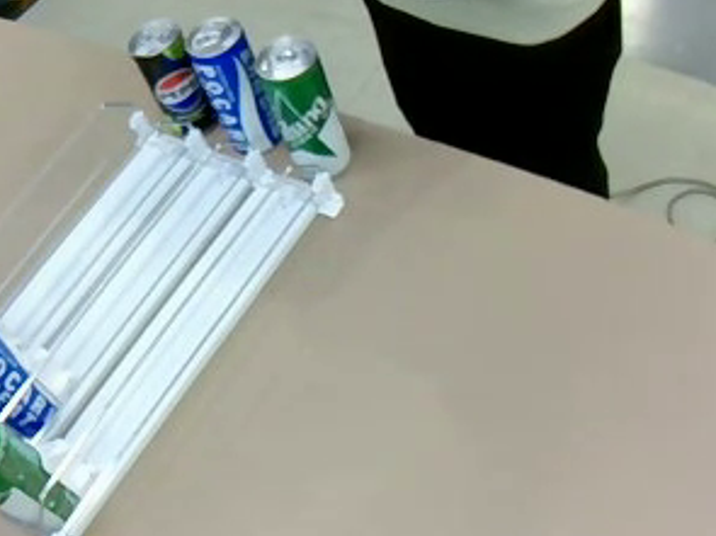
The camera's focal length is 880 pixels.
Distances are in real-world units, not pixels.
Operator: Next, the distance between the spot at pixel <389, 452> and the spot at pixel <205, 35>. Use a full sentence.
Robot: The distance separating the spot at pixel <389, 452> and the spot at pixel <205, 35> is roughly 38.0 cm.
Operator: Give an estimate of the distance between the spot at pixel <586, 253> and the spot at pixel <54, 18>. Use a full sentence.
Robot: The distance from the spot at pixel <586, 253> to the spot at pixel <54, 18> is 236.3 cm.
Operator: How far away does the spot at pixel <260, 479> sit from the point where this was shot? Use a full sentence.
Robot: In this image, the depth of the spot at pixel <260, 479> is roughly 63.4 cm.
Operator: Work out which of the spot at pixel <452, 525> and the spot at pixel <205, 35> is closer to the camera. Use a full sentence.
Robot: In this photo, of the spot at pixel <452, 525> and the spot at pixel <205, 35>, the one closer to the camera is the spot at pixel <452, 525>.
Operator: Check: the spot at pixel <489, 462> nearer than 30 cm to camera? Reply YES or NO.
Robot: NO
